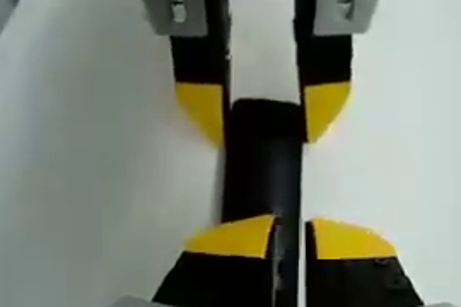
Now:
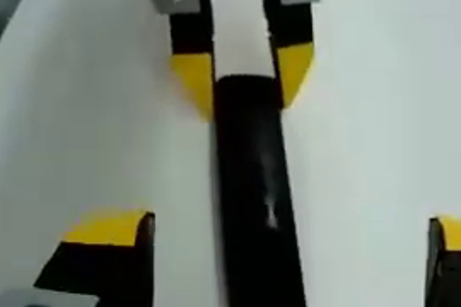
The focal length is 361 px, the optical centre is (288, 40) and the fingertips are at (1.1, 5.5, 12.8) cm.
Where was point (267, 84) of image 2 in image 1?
[290, 112]
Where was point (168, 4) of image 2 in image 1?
[167, 23]
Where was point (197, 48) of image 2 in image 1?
[203, 78]
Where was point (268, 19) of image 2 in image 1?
[297, 44]
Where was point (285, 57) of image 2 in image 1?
[313, 94]
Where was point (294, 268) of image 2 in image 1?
out of view
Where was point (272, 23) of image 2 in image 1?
[300, 50]
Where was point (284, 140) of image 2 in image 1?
[302, 178]
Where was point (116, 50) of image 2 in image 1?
[128, 52]
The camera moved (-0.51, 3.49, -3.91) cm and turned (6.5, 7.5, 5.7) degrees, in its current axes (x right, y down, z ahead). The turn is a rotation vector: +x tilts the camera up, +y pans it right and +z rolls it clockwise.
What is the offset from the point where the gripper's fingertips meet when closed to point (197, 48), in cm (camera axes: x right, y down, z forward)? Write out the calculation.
Match in image 1: (203, 78)
Lens distortion: small
Without the rotation = (203, 78) rotated by (-6.5, -7.5, -5.7) degrees = (156, 134)
Disparity in y = 134 - 48 = 86 px
Pixels from centre = 134 - 40 = 94 px
Depth = (focal length × move down - pixels from centre × move ahead) / disparity = (361 × 3.49 - 94 × (-3.91)) / 86 = (1259.89 - (-367.54)) / 86 = 1627.43 / 86 = 18.9 cm
Right of the camera = (x - centre x) × depth / focal length = (197 - 288) × 18.9 / 361 = -4.8 cm
Down from the camera = (y - centre y) × depth / focal length = (48 - 40) × 18.9 / 361 = 0.4 cm
Offset = (right, down, depth) - fingertips = (-4.8, 0.4, 18.9) - (1.1, 5.5, 12.8) = (-5.9, -5.1, 6.1) cm
Between the fingers? no
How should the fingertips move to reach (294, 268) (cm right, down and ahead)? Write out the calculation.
Match in image 1: out of view, so can't triangulate
Depth by eye ≈ 14.9 cm
Right of the camera ≈ 0.3 cm
Down from the camera ≈ 11.0 cm
Offset = (right, down, depth) - fingertips = (0.3, 11.0, 14.9) - (1.1, 5.5, 12.8) = (-0.8, 5.5, 2.1) cm
Between the fingers? no
